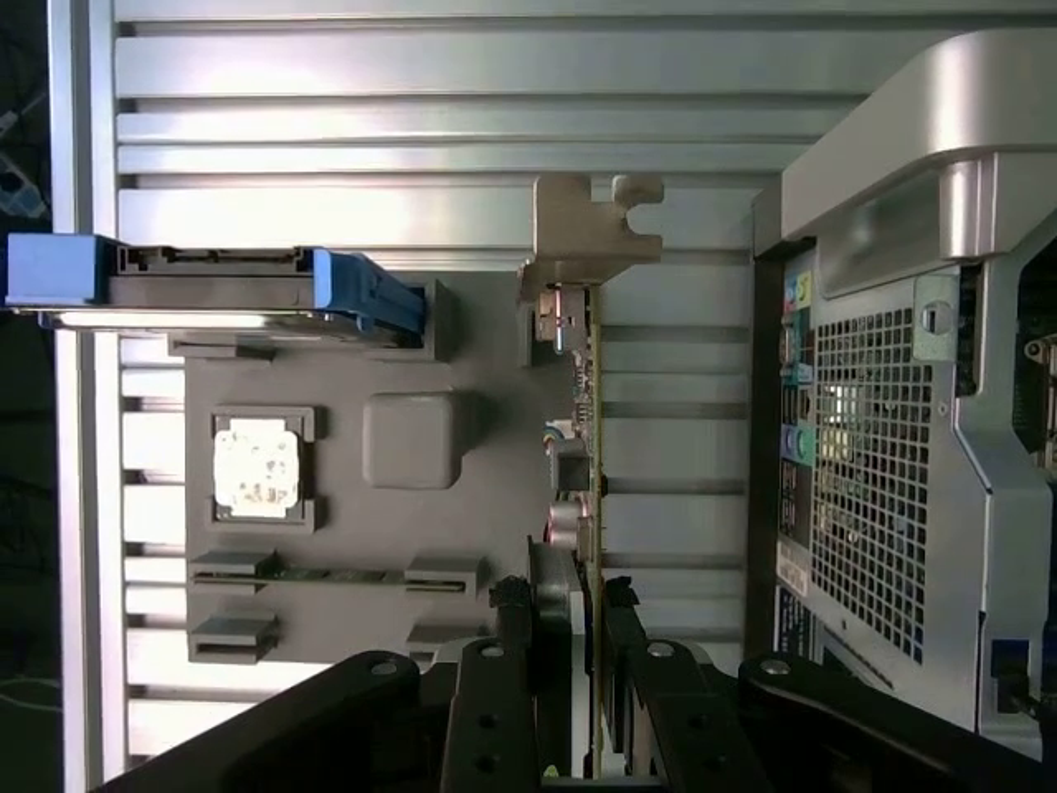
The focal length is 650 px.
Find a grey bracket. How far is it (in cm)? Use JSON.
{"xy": [228, 636], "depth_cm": 31.9}
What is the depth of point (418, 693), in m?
0.102
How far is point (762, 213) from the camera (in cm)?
30.5
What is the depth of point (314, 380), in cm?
33.7
